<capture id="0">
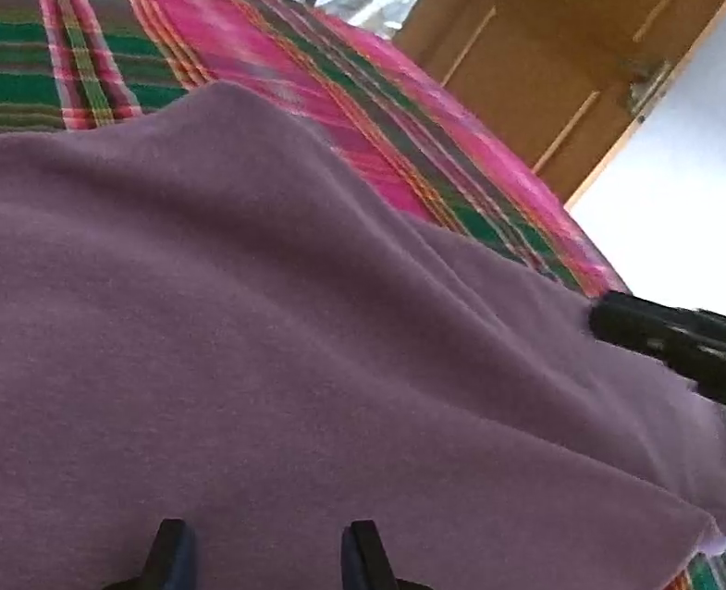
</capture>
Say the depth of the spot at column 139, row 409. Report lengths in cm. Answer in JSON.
{"answer_cm": 12.6}
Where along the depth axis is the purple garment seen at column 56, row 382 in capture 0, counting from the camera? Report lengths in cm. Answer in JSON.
{"answer_cm": 11.8}
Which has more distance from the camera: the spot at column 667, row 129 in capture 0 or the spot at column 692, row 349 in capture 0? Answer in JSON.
{"answer": "spot at column 667, row 129 in capture 0"}
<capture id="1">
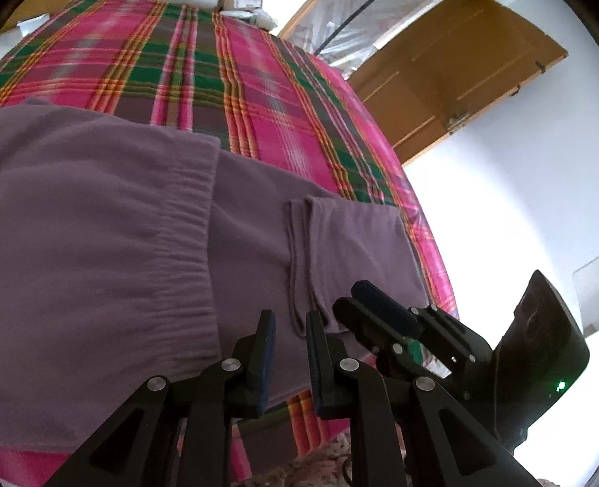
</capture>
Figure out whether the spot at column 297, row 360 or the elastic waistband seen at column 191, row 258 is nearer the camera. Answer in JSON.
{"answer": "elastic waistband seen at column 191, row 258"}
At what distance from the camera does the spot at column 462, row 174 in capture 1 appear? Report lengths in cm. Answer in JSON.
{"answer_cm": 127.6}
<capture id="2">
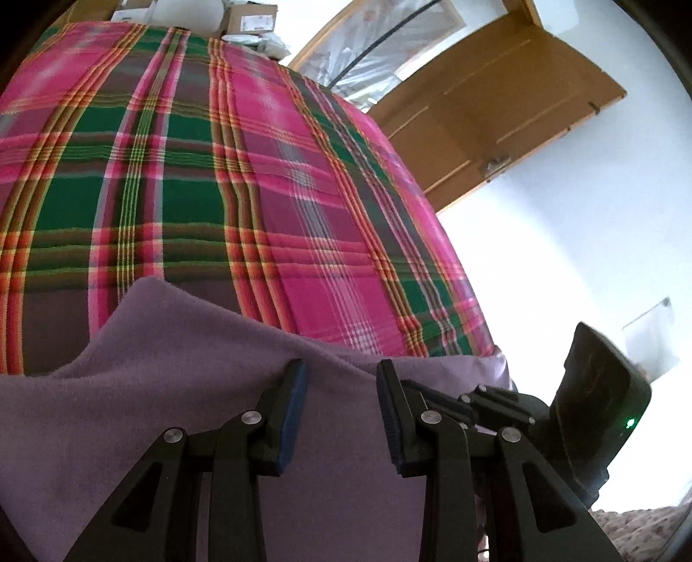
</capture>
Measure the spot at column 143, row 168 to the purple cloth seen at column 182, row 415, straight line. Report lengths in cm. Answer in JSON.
{"answer_cm": 13.3}
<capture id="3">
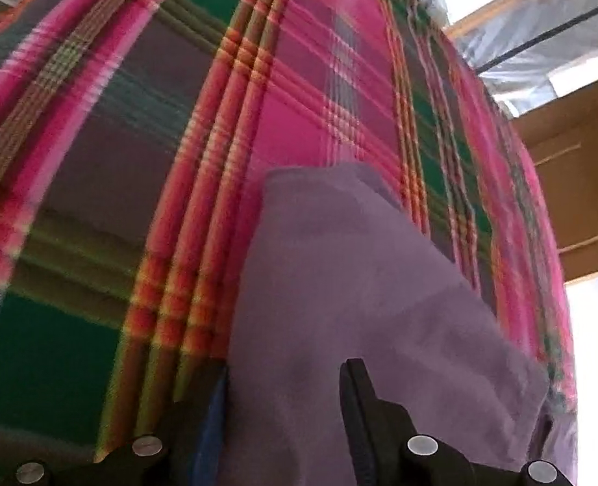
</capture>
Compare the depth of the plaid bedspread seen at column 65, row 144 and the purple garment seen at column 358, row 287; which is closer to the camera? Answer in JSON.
{"answer": "plaid bedspread"}
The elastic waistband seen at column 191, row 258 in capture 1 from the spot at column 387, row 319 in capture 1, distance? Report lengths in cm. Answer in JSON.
{"answer_cm": 13.2}
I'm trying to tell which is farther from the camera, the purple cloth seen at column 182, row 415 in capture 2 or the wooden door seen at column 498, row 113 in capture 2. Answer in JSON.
{"answer": "wooden door"}
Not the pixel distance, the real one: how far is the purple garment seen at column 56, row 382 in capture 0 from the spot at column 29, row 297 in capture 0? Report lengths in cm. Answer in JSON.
{"answer_cm": 2.7}
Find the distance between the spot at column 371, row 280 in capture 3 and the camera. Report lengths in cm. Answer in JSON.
{"answer_cm": 15.1}
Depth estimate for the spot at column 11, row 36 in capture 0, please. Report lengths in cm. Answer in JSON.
{"answer_cm": 25.8}
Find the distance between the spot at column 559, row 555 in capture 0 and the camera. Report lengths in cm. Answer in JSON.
{"answer_cm": 17.1}
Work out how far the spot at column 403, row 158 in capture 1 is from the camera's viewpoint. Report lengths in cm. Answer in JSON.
{"answer_cm": 136.1}
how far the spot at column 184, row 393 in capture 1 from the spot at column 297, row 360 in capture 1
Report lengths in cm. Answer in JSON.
{"answer_cm": 9.4}
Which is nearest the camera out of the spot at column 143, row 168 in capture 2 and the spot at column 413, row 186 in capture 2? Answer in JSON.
{"answer": "spot at column 143, row 168 in capture 2"}
